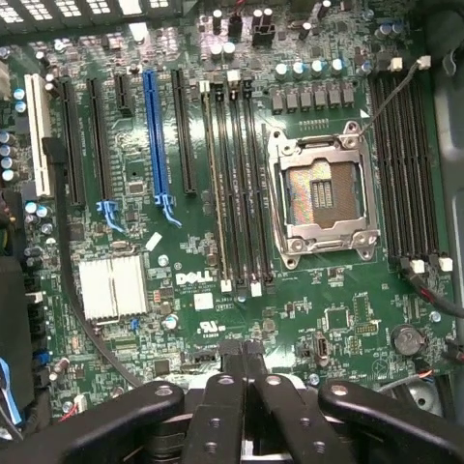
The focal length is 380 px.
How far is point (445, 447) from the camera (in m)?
0.078
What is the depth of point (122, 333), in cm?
27.9
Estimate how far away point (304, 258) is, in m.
0.281
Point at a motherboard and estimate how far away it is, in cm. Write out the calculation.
Pixel: (245, 210)
Edges: (25, 220), (439, 180)
Span in the image = sqrt((439 - 25)^2 + (220 - 180)^2) = 416 px
Physical span: about 30.4 cm
Distance from the camera = focal length * physical span / span in the image = 380 * 30.4 / 416 = 27.8 cm
